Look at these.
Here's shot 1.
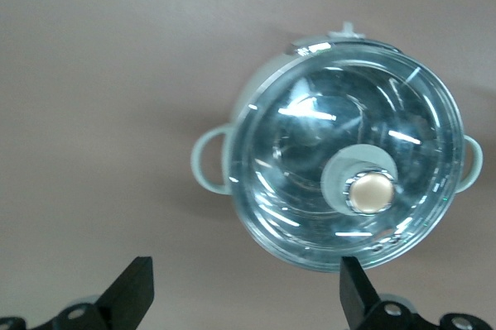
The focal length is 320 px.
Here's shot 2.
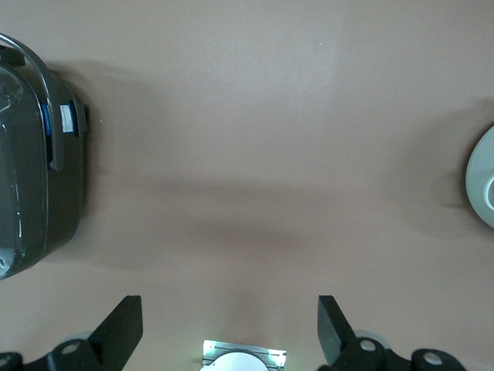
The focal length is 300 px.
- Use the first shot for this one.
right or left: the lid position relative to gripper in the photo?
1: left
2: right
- 2: right
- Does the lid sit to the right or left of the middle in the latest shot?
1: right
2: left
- 2: left
